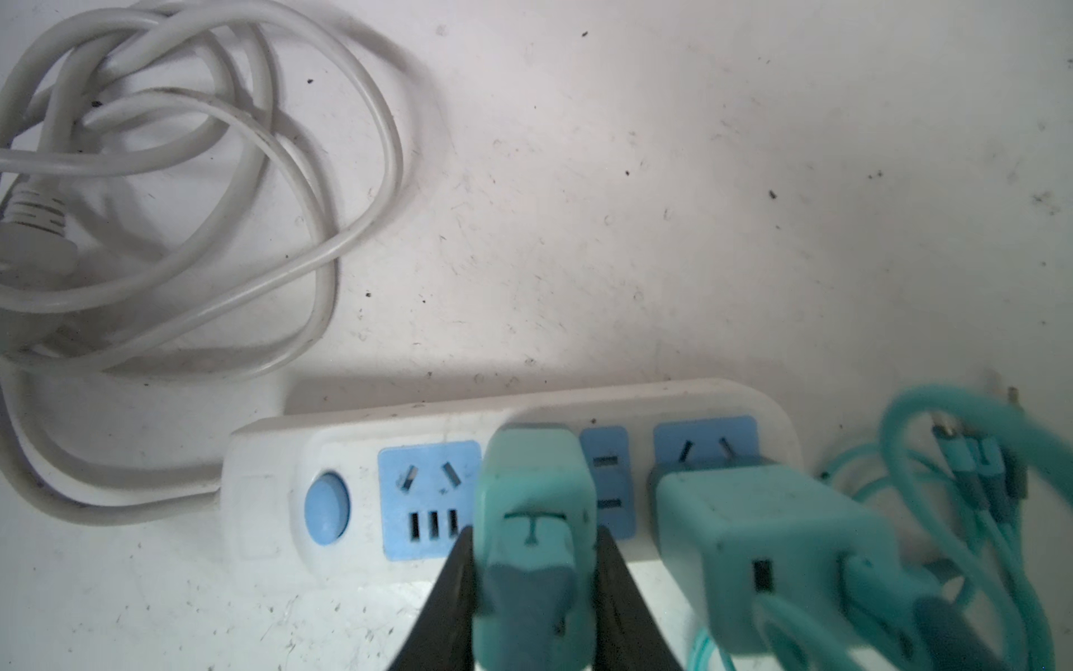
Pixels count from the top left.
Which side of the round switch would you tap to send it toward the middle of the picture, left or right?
left
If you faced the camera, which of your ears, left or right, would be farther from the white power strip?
left
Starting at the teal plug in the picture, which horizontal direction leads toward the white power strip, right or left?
left
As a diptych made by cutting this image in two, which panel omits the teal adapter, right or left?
left
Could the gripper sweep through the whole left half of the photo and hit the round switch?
yes
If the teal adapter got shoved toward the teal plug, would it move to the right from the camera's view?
no
